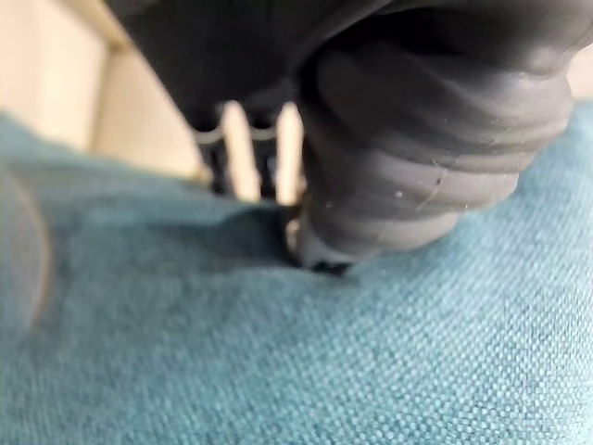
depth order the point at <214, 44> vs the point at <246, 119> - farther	the point at <246, 119>
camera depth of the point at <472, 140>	6 cm
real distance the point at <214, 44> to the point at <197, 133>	5 cm
